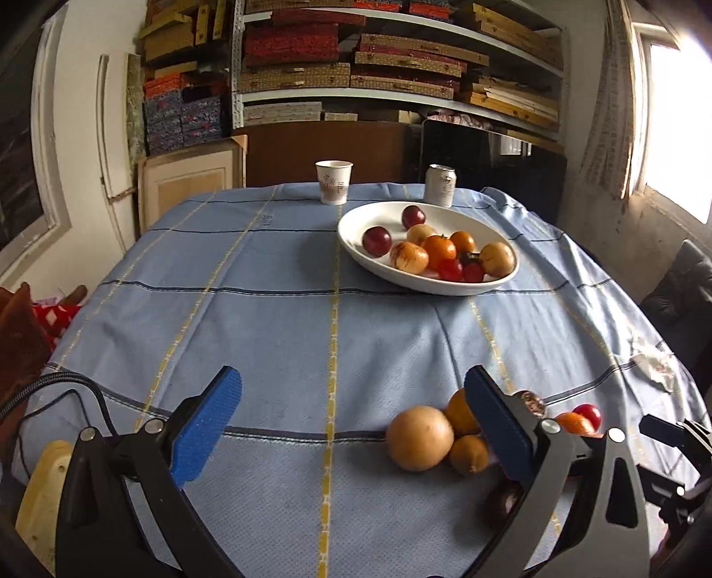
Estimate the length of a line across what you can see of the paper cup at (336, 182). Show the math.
Physical size ≈ 6.2 cm
Edges: (318, 182), (349, 182)
Size in the image = 349 - 318 = 31 px
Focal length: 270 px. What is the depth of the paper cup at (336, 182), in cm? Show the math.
Depth = focal length * physical size / size in the image = 270 * 6.2 / 31 = 54.0 cm
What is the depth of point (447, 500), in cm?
13.2
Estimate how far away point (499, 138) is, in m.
1.106
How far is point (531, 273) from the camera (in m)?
0.365
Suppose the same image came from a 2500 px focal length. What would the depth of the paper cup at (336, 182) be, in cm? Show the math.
Depth = focal length * physical size / size in the image = 2500 * 6.2 / 31 = 500.0 cm
